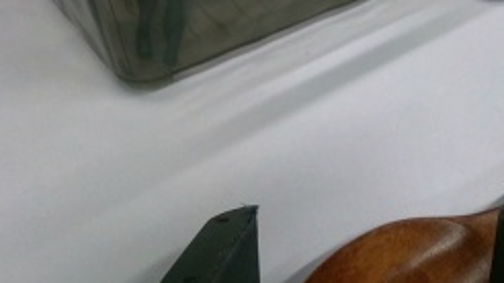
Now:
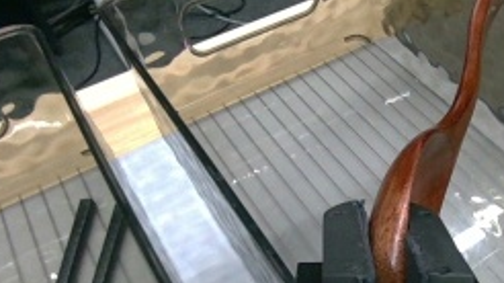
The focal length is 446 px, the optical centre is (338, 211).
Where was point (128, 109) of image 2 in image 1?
out of view
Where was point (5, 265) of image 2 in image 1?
out of view
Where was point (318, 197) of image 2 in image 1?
out of view
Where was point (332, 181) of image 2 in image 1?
out of view
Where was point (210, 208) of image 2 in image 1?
out of view
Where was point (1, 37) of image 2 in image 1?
out of view
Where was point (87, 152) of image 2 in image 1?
out of view
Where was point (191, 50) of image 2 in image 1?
out of view
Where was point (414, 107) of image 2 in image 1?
out of view
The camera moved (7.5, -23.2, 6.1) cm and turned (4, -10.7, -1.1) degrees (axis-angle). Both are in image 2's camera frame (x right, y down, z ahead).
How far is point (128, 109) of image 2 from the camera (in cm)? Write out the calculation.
Same point in image 1: out of view, so can't triangulate
Depth ≈ 24.6 cm
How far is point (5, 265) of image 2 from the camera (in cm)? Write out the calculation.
Same point in image 1: out of view, so can't triangulate
Depth ≈ 20.7 cm
